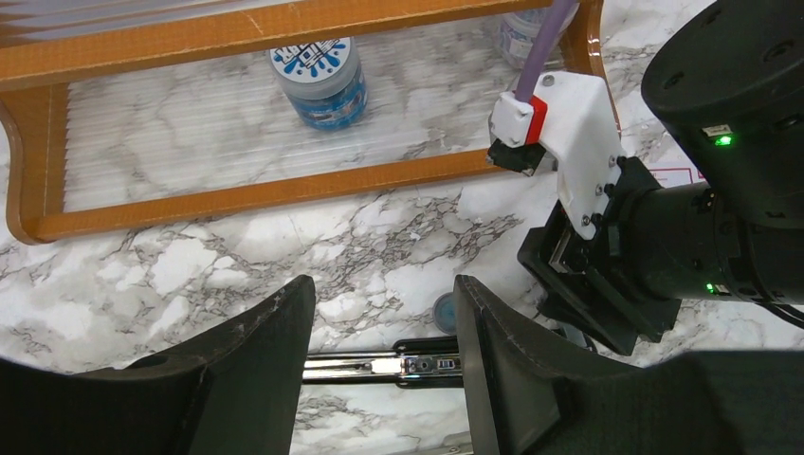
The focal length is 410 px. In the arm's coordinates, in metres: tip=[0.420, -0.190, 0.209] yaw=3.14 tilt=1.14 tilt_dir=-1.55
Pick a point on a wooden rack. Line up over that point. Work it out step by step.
Wooden rack: pixel (43, 65)
Going straight down, the gripper lands at: (403, 317)
Gap right in the picture ≈ -0.183 m
Gap up in the picture ≈ 0.120 m
Picture right, in the arm's axes = (cos(yaw), sin(yaw)) = (cos(3.14), sin(3.14)) = (-1.000, 0.002)
Picture up, in the arm's axes = (-sin(yaw), cos(yaw)) = (-0.002, -1.000)
Move = gap right × picture right + gap up × picture up = -0.183 × (-1.000, 0.002) + 0.120 × (-0.002, -1.000) = (0.183, -0.120) m
Target = tip + move = (0.420, -0.190) + (0.183, -0.120) = (0.603, -0.310) m
Distance to move = √(0.183² + (-0.120)²) = 0.219 m
Already lined up (within 0.02 m)? 0.219 ≥ 0.02, so no
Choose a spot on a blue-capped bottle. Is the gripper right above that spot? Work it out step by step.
Blue-capped bottle: pixel (317, 66)
Going straight down, the gripper lands at: (403, 317)
Gap right in the picture ≈ -0.058 m
Gap up in the picture ≈ 0.169 m
Picture right, in the arm's axes = (cos(yaw), sin(yaw)) = (cos(3.14), sin(3.14)) = (-1.000, 0.002)
Picture up, in the arm's axes = (-sin(yaw), cos(yaw)) = (-0.002, -1.000)
Move = gap right × picture right + gap up × picture up = -0.058 × (-1.000, 0.002) + 0.169 × (-0.002, -1.000) = (0.058, -0.169) m
Target = tip + move = (0.420, -0.190) + (0.058, -0.169) = (0.478, -0.359) m
Distance to move = √(0.058² + (-0.169)²) = 0.179 m
Lined up (within 0.02 m)? 0.179 ≥ 0.02, so no
